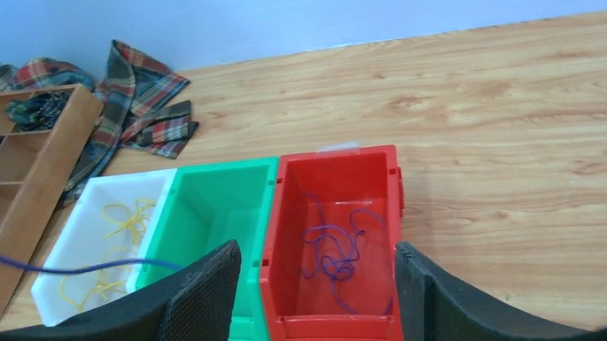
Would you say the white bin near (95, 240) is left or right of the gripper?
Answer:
left
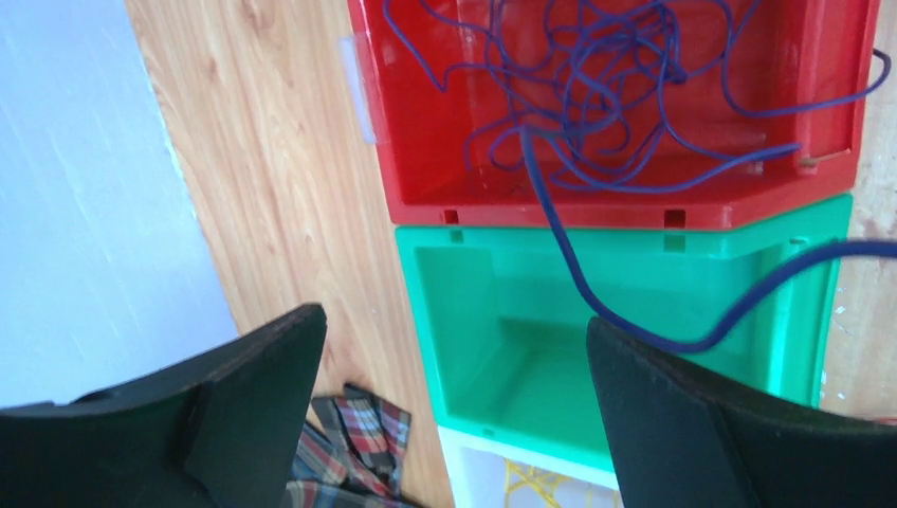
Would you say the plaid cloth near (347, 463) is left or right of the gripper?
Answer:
left
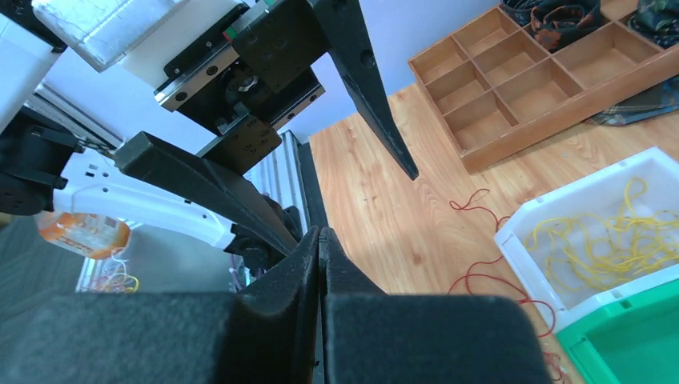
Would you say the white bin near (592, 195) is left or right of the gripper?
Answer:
right
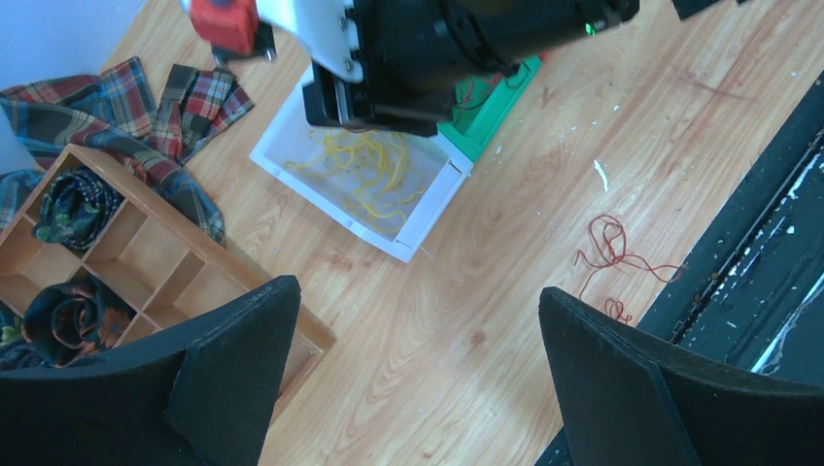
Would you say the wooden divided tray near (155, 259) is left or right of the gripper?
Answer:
left
